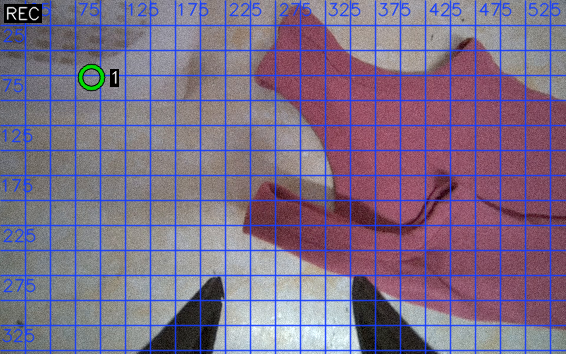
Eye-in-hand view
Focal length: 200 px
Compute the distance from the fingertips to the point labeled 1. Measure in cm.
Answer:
10.3 cm
